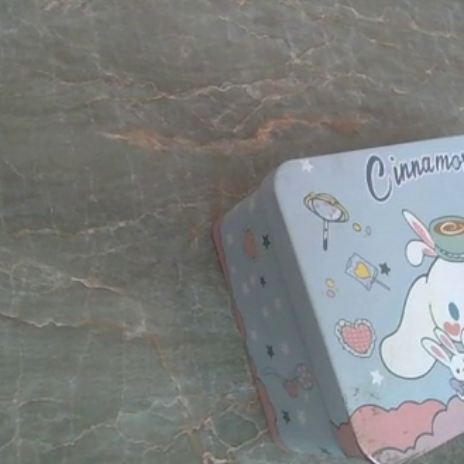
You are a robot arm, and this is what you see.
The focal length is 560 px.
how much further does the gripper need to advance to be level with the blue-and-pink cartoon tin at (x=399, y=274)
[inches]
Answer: about 5.2 inches
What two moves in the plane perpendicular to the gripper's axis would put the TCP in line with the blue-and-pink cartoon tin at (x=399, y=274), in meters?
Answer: 0.072 meters right; 0.073 meters down
